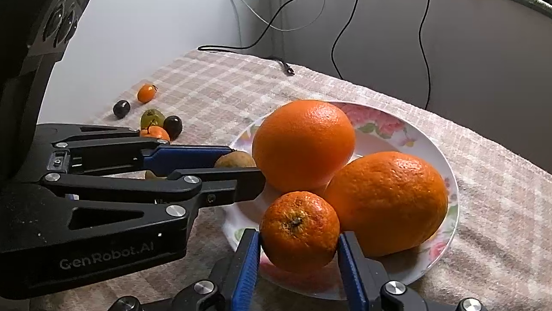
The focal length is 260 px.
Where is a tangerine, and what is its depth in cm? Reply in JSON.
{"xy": [299, 231], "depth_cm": 11.0}
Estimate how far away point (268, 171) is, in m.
0.18
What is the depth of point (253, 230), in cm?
11.5
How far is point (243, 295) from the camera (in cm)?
8.0
